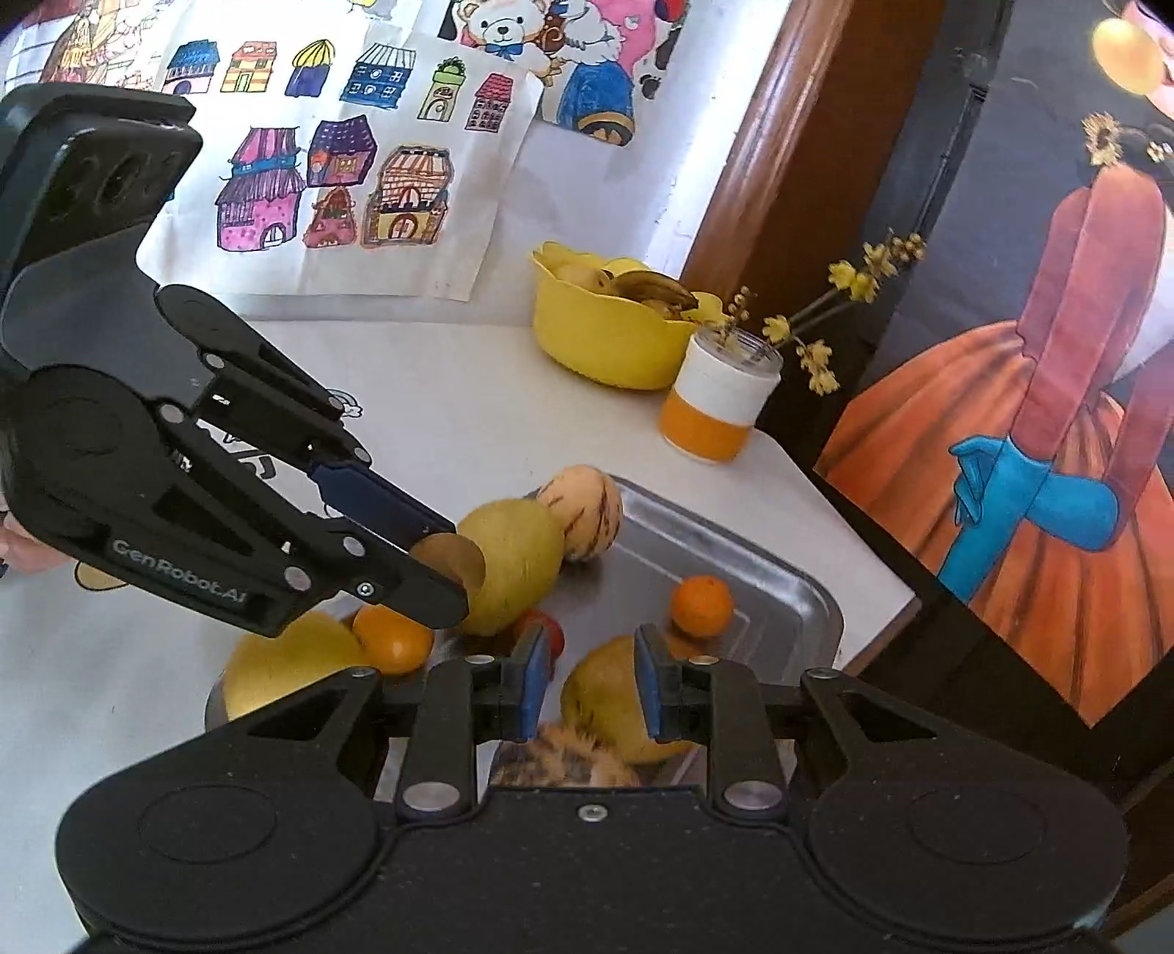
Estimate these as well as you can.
If the tan round fruit at (519, 538) tows the small orange at (703, 601) behind it, which way is the pair heading in the image, right or left?
Answer:
Left
To turn away from the metal tray at (784, 630), should the wrist camera pan right or left?
Answer:
Left
Someone sharing the camera's viewpoint is told to glance toward the metal tray at (784, 630). With 12 o'clock straight ahead, should they glance nearer 9 o'clock or 3 o'clock?
Answer:
3 o'clock
